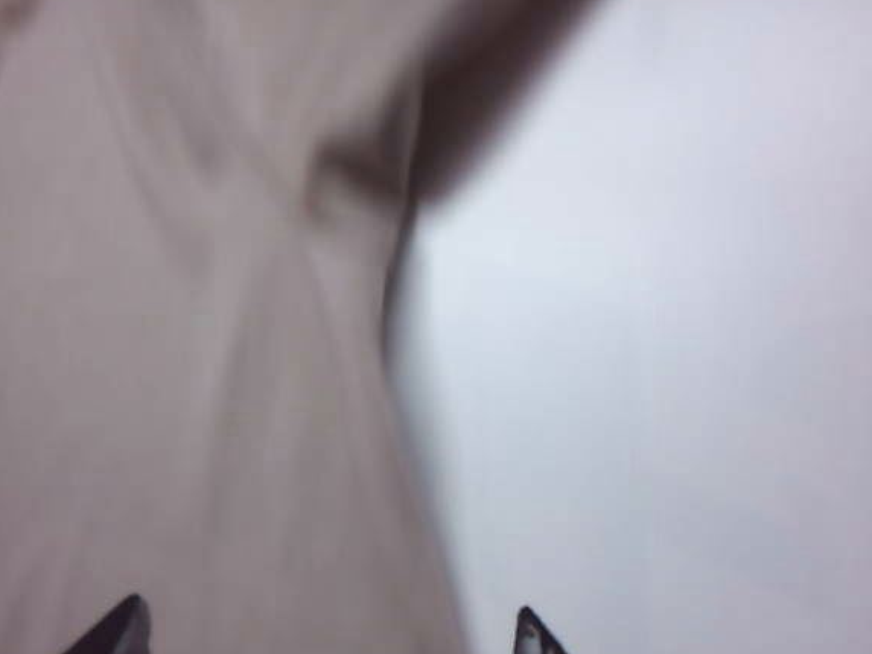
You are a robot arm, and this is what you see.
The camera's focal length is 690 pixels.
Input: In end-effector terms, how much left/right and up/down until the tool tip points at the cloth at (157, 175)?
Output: 3.1 inches to the left and 0.2 inches up
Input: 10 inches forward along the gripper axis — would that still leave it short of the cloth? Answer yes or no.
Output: No
